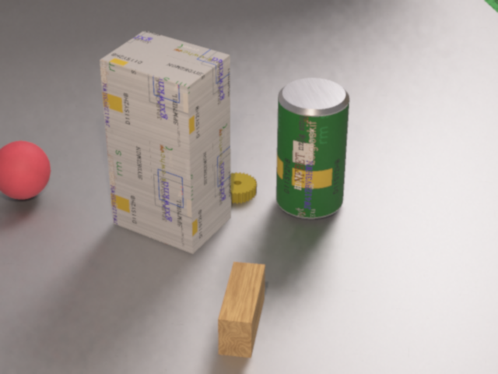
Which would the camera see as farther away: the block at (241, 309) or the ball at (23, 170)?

The ball

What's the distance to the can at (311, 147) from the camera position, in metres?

1.018 m

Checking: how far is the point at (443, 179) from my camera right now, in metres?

1.126 m

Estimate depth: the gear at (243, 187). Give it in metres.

1.093 m

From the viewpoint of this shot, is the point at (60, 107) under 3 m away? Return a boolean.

True

